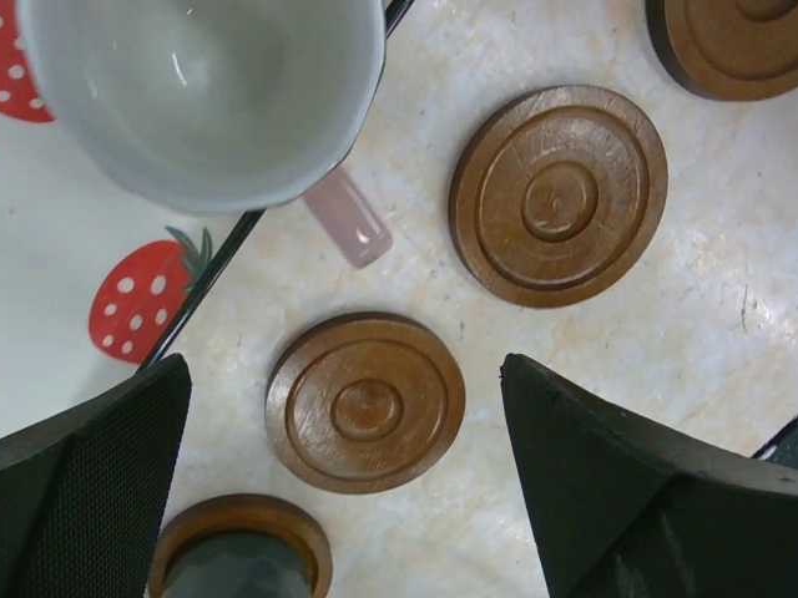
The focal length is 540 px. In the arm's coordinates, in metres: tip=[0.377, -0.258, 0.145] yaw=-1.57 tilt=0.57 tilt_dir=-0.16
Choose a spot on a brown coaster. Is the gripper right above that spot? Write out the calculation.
Brown coaster: at (559, 187)
Where the gripper would land: (319, 261)
Offset right in the image ≈ 0.118 m
Offset up in the image ≈ 0.036 m
Image right, in the arm's axes = (cos(yaw), sin(yaw)) = (cos(-1.57), sin(-1.57)) = (0.001, -1.000)
Image up, in the arm's axes = (-sin(yaw), cos(yaw)) = (1.000, 0.001)
Move = offset right · image right + offset up · image up = 0.118 · (0.001, -1.000) + 0.036 · (1.000, 0.001) = (0.036, -0.118) m
Goal = tip + move = (0.377, -0.258) + (0.036, -0.118) = (0.413, -0.376) m
Length of the move = √(0.036² + (-0.118)²) = 0.123 m
Lined up (within 0.02 m)? 0.123 ≥ 0.02, so no
